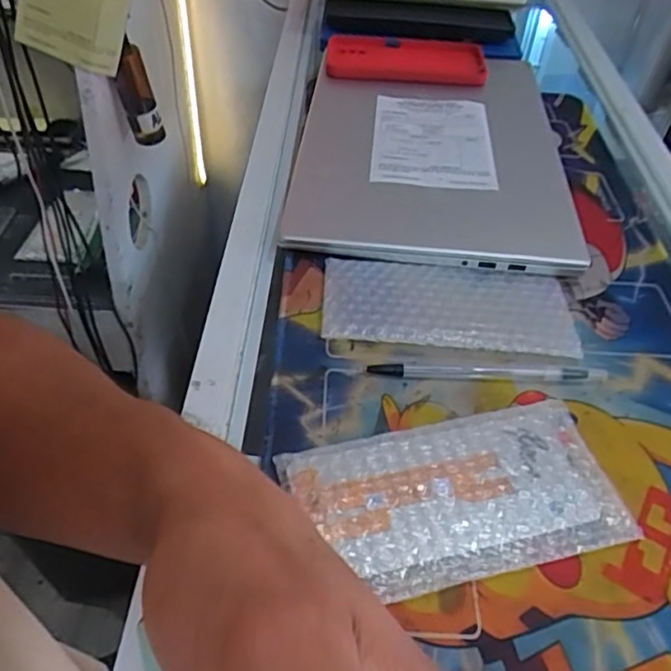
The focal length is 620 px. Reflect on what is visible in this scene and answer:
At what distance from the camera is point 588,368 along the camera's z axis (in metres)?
0.393

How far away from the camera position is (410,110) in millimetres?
586

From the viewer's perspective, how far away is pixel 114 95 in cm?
67.9

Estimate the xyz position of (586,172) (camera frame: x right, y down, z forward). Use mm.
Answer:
(225, -146, 557)

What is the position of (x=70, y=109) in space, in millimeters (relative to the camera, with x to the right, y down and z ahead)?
(-447, -382, 1050)

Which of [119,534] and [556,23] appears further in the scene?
[556,23]

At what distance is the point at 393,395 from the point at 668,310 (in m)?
0.214

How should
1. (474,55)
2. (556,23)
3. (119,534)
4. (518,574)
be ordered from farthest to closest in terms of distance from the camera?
(556,23)
(474,55)
(518,574)
(119,534)

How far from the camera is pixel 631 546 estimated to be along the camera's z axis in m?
0.314

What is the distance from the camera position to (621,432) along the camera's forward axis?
0.365m

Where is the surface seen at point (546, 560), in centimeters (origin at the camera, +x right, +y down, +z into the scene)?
(10.5, 11.2, 30.9)

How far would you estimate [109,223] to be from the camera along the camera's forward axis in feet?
2.446

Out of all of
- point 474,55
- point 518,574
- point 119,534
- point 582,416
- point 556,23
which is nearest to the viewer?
point 119,534

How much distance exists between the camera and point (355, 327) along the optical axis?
1.301ft

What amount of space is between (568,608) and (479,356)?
15.3 cm

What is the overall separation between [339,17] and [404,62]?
4.07 inches

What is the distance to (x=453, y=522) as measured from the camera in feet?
1.046

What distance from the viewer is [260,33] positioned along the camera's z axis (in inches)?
37.93

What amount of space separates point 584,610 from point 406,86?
0.486m

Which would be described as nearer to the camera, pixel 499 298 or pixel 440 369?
pixel 440 369

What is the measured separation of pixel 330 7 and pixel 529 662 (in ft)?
2.151

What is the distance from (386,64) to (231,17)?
425mm
